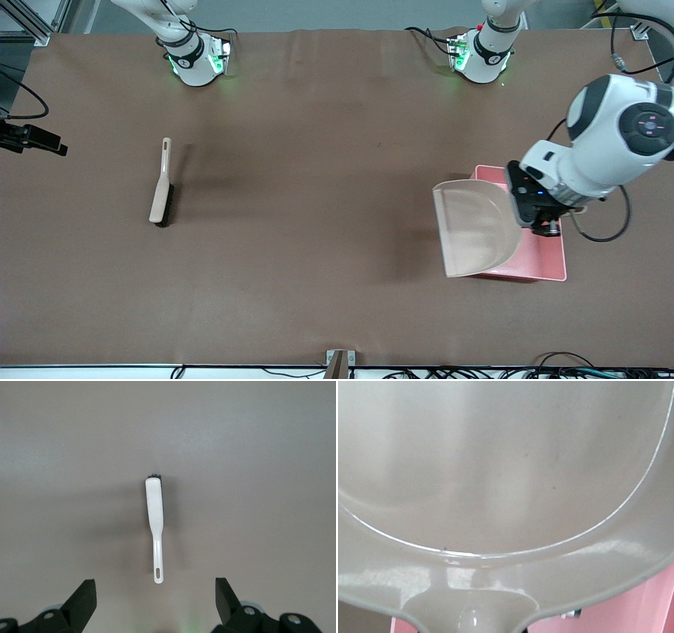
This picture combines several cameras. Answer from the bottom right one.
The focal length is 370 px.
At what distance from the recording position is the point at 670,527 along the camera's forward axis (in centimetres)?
15.6

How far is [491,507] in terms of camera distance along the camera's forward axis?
0.632ft

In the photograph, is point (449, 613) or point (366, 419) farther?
point (366, 419)

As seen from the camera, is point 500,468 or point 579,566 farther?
point 500,468

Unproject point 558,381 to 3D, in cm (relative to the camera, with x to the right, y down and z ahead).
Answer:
(2.7, -6.4, 19.1)

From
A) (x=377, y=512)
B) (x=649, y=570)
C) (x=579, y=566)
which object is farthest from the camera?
(x=377, y=512)

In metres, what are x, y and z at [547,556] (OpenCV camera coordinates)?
(0.020, 0.024, 0.178)

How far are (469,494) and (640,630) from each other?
1.178 feet

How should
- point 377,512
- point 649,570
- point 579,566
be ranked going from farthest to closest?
point 377,512, point 579,566, point 649,570

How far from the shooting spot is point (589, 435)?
0.193 meters

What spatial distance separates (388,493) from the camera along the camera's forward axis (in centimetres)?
19.2

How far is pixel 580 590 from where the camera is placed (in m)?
0.146

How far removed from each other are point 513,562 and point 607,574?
0.153 feet

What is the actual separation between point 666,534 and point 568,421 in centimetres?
7.5

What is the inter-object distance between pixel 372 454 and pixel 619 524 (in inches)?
5.08

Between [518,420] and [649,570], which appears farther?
[518,420]

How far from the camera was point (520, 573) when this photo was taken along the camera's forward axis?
170 mm

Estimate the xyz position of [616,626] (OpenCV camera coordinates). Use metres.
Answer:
(0.137, 0.148, 0.459)

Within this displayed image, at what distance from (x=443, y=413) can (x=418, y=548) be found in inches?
2.78

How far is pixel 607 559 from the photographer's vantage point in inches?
6.34

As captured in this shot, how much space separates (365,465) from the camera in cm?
19.2

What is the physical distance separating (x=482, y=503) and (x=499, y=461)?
24 mm

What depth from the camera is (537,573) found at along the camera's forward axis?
167mm
